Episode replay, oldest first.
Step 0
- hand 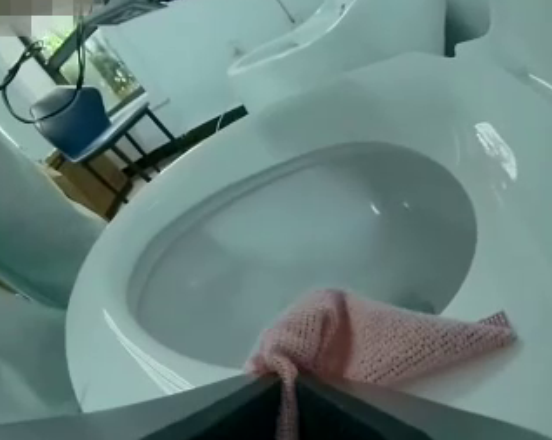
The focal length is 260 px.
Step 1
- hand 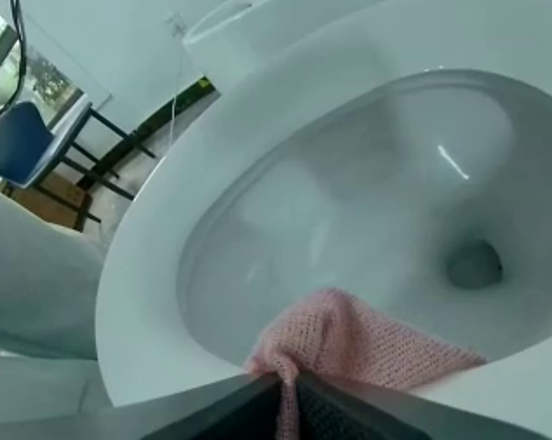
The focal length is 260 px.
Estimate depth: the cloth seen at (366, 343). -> approx. 11.0 cm
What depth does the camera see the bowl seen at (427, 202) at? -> approx. 31.1 cm
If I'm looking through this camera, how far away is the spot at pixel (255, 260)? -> approx. 29.2 cm
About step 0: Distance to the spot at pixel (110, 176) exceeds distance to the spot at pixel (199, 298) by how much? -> approx. 119.9 cm
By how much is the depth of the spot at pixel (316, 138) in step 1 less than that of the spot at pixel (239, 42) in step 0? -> 103.6 cm
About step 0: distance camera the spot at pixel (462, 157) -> approx. 17.0 cm
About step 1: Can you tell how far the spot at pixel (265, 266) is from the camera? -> approx. 29.7 cm
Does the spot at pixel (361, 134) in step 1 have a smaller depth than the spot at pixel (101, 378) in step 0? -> nope
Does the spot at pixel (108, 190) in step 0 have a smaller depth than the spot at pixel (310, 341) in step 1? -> nope
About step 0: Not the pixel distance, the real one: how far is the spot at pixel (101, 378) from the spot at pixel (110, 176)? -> approx. 169.2 cm
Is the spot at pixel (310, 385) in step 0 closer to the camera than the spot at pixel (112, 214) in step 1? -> yep
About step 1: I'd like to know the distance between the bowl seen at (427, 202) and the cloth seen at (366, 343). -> approx. 26.6 cm
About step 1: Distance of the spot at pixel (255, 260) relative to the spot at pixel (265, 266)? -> approx. 1.5 cm
